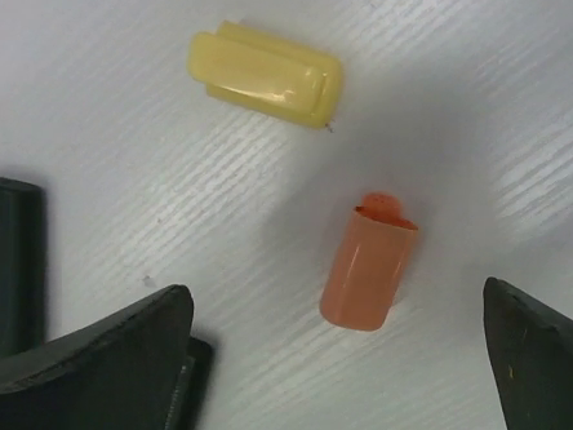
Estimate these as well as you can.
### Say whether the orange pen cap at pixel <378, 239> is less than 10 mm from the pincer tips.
nope

